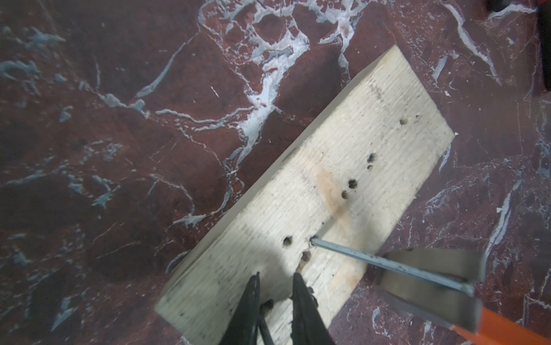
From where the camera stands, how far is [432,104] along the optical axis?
13.8 centimetres

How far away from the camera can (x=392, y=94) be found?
12.8 centimetres

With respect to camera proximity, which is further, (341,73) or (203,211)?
(341,73)

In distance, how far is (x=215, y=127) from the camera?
0.13 metres

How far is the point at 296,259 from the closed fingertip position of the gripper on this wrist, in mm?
16

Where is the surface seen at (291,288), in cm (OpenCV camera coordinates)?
(0.9, 5.8, 10.2)

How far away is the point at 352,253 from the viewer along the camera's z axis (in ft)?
0.35

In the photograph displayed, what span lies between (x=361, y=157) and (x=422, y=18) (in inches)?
7.26

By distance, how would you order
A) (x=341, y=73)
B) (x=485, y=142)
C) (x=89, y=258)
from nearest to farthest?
(x=89, y=258), (x=341, y=73), (x=485, y=142)

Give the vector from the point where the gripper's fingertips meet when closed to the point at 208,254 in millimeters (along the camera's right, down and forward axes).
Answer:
(-32, -14, -4)

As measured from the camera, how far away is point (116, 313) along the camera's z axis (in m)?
0.11

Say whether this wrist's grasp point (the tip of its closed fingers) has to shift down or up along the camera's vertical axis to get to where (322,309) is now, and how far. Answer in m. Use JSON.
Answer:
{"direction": "down", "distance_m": 0.021}

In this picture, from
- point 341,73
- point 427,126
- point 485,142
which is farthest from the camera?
point 485,142

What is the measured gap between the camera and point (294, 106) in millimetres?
152

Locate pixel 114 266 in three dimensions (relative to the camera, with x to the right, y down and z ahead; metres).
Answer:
(-0.095, 0.053, 0.115)

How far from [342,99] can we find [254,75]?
0.07 m

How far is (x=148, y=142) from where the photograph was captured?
0.400 feet

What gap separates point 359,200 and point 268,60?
0.11m

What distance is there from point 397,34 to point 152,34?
0.21 metres

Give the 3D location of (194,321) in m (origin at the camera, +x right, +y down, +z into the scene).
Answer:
(-0.037, 0.065, 0.089)

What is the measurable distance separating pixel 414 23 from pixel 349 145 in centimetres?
17.2

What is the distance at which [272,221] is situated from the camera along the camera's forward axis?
0.334 feet

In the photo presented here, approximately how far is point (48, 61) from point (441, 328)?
1.183 feet

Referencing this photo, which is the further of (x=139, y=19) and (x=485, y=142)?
(x=485, y=142)

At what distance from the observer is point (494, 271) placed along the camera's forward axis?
21.2 centimetres

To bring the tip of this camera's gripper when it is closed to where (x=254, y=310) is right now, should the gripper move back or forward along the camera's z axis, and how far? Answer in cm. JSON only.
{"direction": "back", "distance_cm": 1.9}
